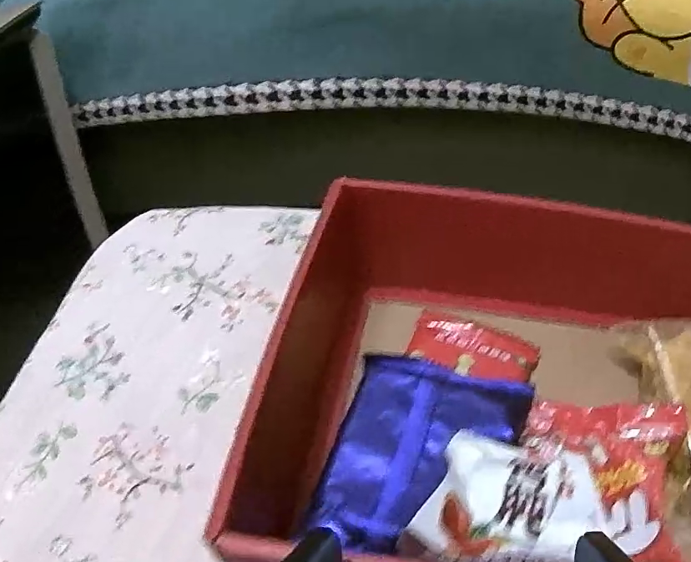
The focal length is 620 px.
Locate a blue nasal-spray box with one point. I don't see any blue nasal-spray box in this image.
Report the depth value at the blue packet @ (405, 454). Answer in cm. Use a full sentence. The blue packet @ (405, 454) has a depth from the camera of 23.4 centimeters.
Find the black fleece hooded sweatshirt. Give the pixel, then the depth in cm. I don't see the black fleece hooded sweatshirt anywhere in the frame.
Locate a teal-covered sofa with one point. (371, 12)
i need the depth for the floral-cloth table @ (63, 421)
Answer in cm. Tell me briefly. The depth at the floral-cloth table @ (63, 421) is 28.9 centimeters.
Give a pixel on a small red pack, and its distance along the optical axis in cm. (476, 350), 28.5 centimeters
